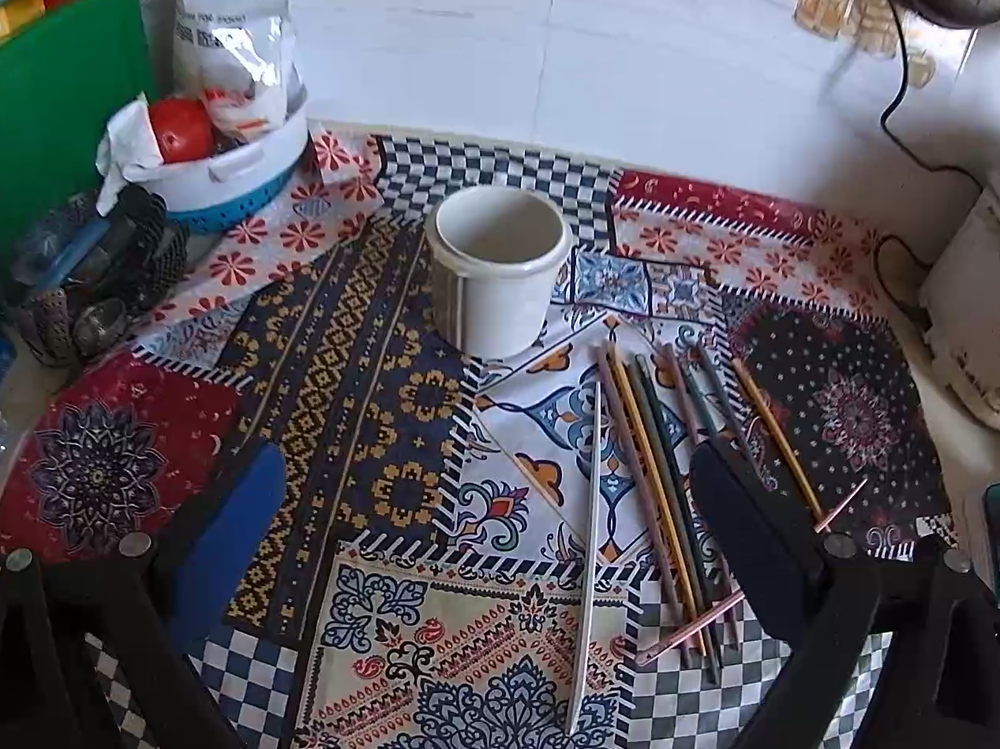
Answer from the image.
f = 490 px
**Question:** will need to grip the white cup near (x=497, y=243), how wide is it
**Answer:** 8.7cm.

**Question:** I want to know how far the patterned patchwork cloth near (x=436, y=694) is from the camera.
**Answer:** 20.3cm.

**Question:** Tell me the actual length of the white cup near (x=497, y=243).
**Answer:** 12.2cm.

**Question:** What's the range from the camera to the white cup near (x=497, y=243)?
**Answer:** 35.3cm.

